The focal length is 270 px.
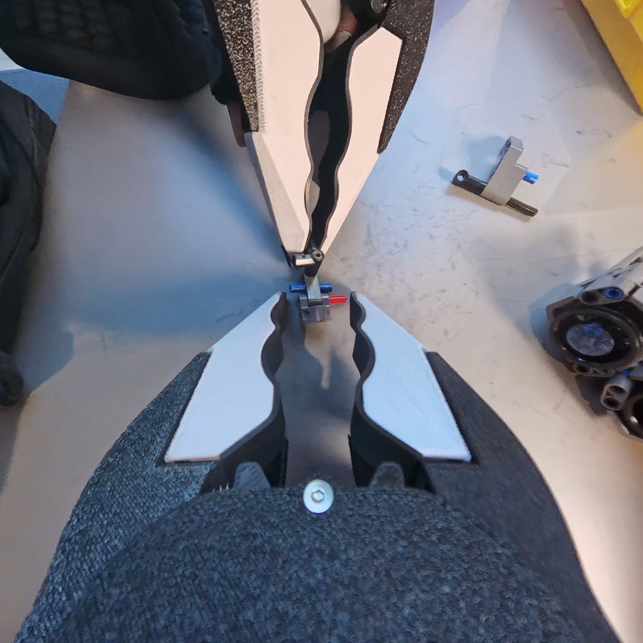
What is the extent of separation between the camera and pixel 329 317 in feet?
0.49

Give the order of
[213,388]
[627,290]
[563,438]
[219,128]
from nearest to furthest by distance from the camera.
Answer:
1. [213,388]
2. [627,290]
3. [563,438]
4. [219,128]

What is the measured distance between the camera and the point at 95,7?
188 millimetres

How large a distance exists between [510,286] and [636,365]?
0.06 meters

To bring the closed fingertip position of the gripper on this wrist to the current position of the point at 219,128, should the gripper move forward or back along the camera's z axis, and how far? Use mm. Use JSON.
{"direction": "forward", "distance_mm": 36}

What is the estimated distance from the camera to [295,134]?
0.11 m

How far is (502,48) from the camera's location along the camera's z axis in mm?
208

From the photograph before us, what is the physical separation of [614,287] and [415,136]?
14.7 centimetres

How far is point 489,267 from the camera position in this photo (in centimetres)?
16.2

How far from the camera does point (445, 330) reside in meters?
0.15

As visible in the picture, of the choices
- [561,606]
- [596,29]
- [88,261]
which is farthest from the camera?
[596,29]

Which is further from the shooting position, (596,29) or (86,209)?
(596,29)

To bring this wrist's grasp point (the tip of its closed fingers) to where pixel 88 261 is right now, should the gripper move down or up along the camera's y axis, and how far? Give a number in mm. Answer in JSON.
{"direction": "up", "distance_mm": 22}

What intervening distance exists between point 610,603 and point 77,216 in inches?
13.58

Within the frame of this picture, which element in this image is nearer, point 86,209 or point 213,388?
point 213,388

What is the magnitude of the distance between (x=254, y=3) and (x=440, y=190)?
0.443 ft

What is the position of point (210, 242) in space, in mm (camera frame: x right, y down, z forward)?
(-69, -49, 167)

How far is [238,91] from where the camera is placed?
0.312ft

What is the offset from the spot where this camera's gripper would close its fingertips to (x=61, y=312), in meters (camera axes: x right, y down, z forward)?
(-0.150, 0.009, 0.003)

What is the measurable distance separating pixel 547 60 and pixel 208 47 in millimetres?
250

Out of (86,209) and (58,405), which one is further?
(86,209)

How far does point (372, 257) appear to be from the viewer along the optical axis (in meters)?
0.16

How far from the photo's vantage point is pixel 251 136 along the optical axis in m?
0.10

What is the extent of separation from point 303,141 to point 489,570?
0.452 ft

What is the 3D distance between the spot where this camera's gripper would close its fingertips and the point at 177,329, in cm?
8.4

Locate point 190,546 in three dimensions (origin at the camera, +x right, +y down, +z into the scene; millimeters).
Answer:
(-22, 38, 45)

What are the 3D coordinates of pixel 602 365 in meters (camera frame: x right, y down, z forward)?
(0.129, 0.020, 0.123)
